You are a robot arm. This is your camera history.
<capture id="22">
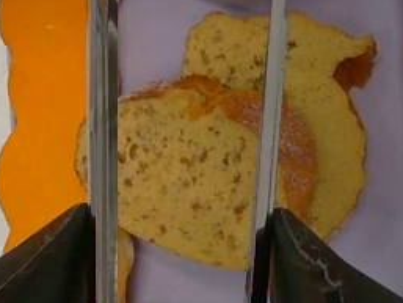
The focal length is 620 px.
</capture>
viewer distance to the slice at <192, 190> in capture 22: 10.4 inches.
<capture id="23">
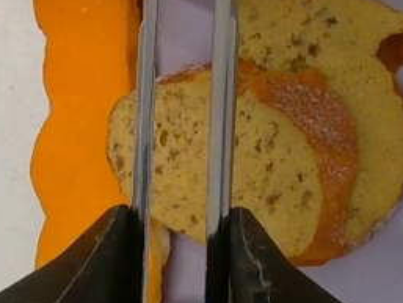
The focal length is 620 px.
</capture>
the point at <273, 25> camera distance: 10.3 inches.
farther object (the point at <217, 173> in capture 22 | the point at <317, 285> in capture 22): The point at <217, 173> in capture 22.
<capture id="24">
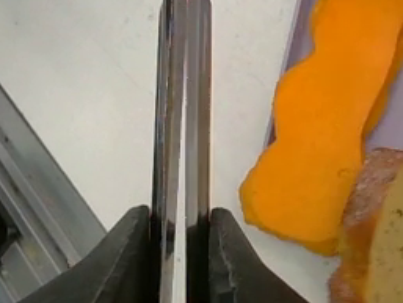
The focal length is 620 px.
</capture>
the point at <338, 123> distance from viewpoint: 13.7 inches.
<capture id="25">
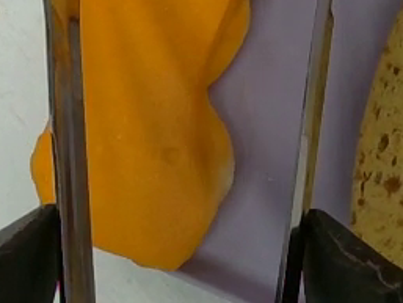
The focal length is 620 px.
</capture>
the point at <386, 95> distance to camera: 6.9 inches.
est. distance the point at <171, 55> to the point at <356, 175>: 2.7 inches.
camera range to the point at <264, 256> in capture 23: 4.3 inches.
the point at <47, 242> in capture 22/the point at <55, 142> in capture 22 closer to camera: The point at <47, 242> in capture 22.
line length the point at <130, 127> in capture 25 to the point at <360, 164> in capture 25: 2.9 inches.
